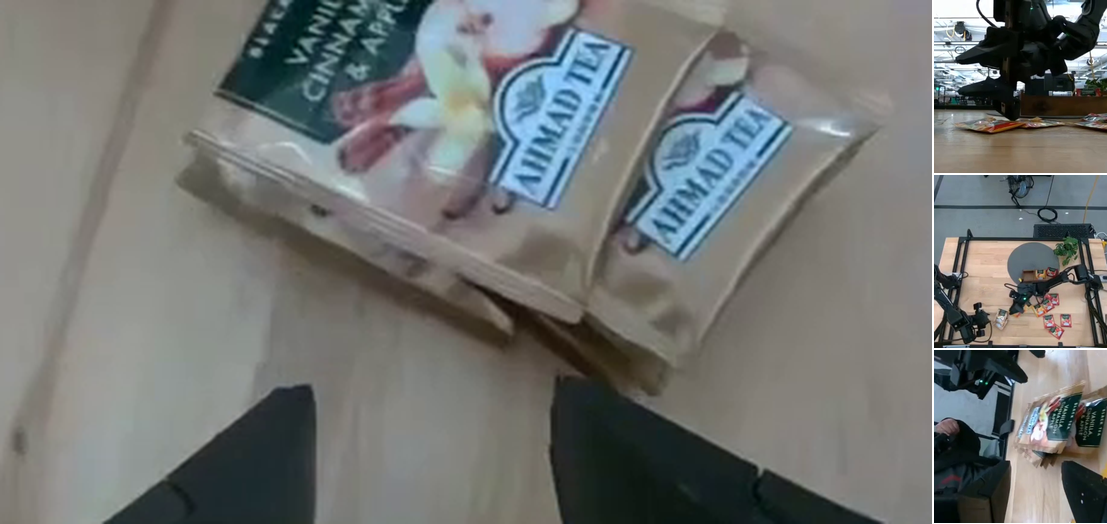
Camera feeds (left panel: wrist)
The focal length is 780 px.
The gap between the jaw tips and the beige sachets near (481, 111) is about 2.0 inches.
